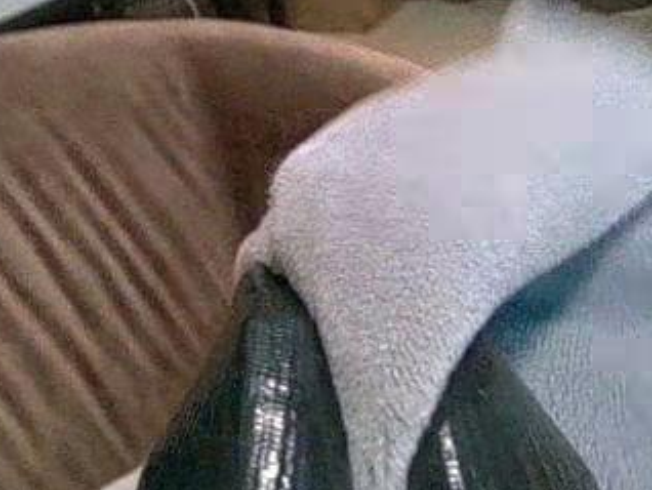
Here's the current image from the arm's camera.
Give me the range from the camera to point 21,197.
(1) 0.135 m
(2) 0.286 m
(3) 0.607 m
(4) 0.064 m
(3)
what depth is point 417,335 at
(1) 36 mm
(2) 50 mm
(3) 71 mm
(3)
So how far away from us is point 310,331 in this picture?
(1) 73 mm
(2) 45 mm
(1)
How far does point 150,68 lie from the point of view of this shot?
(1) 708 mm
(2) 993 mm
(1)
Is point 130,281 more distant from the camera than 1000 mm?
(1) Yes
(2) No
(2)
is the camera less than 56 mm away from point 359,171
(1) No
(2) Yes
(1)
